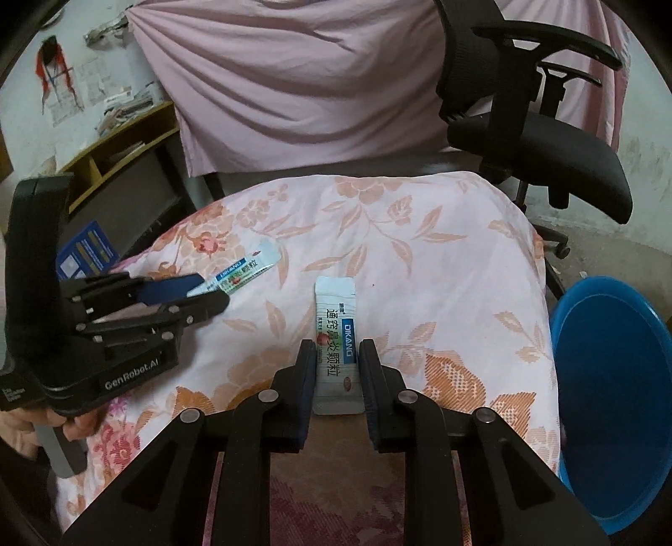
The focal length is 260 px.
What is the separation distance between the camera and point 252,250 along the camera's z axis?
20.1 cm

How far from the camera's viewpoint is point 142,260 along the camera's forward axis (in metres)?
0.251

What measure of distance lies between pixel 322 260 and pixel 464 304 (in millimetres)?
98

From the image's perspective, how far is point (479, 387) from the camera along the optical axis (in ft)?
0.313

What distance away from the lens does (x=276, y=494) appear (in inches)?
3.14

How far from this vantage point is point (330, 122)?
79.4 centimetres

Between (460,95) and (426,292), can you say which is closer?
(426,292)

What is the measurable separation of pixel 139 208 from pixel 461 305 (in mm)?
1498

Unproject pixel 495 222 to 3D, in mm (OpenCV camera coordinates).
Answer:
(112, -40, 150)

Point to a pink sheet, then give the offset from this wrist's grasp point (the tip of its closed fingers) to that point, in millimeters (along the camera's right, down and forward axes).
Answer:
(303, 76), offset (-103, -735, 548)

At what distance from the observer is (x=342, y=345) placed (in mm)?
129

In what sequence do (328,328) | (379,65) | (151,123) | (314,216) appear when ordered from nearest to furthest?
(328,328) < (314,216) < (379,65) < (151,123)

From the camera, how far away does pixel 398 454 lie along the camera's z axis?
0.087 meters

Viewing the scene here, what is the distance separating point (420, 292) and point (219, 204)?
224 millimetres

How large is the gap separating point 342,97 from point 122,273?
85.4 centimetres

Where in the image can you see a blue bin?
[613, 395]

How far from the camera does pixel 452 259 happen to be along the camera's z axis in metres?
0.143

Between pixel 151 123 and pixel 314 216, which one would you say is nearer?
pixel 314 216

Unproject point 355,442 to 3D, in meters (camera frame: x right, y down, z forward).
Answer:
(0.010, 0.070, 0.095)
